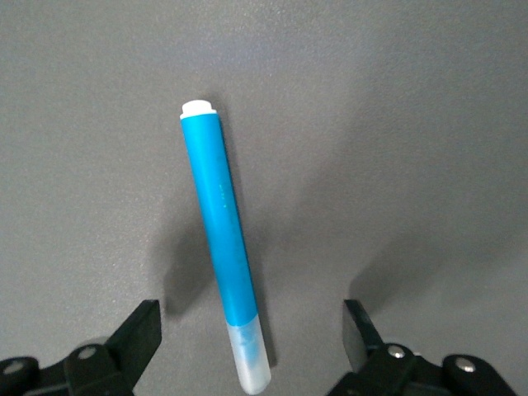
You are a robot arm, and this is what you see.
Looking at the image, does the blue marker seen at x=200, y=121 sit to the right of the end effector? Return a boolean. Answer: False
